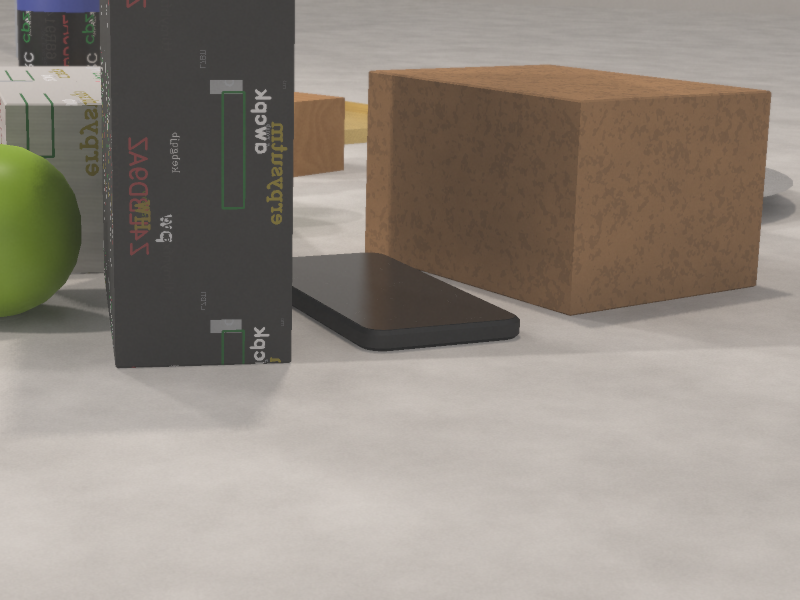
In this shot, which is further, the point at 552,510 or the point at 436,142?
the point at 436,142

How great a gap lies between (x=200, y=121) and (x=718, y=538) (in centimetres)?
23.5

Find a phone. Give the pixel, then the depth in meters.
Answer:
[393,304], 0.624 meters

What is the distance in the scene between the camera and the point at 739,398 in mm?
536

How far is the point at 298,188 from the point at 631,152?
345 millimetres

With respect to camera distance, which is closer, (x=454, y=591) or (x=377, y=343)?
(x=454, y=591)

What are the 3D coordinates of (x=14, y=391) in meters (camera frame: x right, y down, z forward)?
(-0.129, 0.031, 0.522)

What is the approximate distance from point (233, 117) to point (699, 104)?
0.23m

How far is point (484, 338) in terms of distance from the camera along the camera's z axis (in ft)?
1.97

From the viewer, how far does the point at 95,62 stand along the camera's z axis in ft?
3.56

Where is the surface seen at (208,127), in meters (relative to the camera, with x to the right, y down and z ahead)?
(-0.066, -0.060, 0.539)

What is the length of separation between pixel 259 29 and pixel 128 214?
78 millimetres

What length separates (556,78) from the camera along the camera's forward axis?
28.56 inches

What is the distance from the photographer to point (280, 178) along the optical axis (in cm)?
54.8

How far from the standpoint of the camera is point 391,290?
648 mm

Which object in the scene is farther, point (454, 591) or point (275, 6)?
point (275, 6)

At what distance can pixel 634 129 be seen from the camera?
0.65 metres

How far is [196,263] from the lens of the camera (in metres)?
0.55
